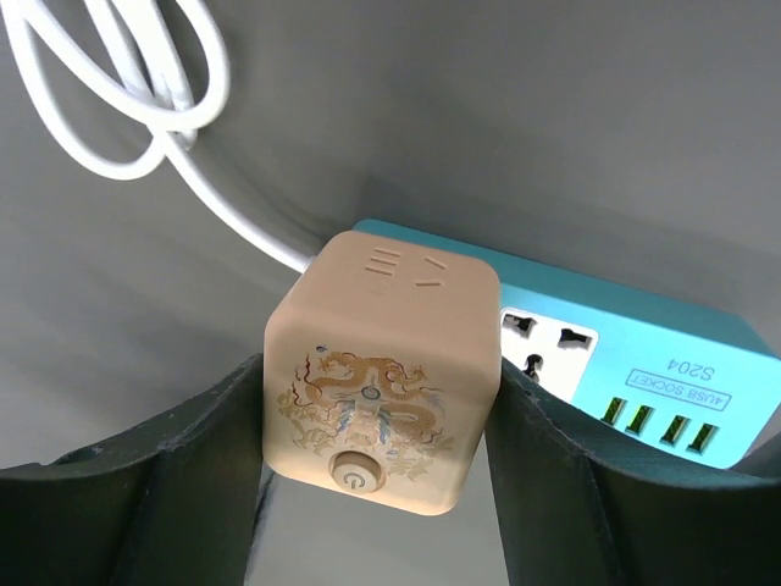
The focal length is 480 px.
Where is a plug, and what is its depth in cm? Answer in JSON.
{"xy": [381, 385], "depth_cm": 11.3}
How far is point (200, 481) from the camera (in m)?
0.083
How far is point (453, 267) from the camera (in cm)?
14.4
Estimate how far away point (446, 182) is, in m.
0.182
